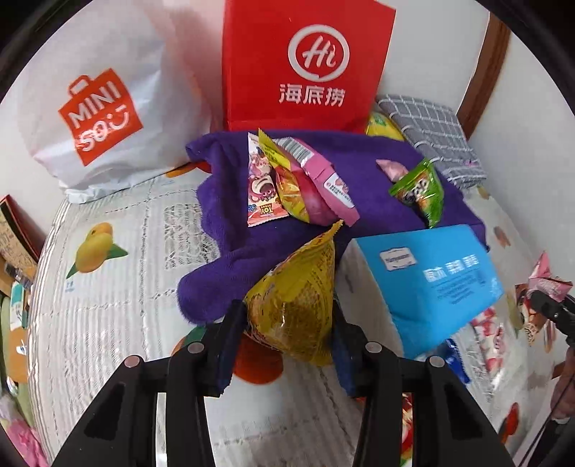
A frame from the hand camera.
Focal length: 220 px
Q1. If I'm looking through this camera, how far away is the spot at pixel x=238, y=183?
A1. Approximately 0.230m

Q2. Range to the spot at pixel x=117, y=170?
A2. Approximately 0.200m

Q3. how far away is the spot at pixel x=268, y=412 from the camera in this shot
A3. Approximately 0.117m

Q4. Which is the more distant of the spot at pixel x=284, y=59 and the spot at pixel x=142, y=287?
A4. The spot at pixel x=284, y=59

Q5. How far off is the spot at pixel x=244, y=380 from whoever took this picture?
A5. Approximately 0.128m

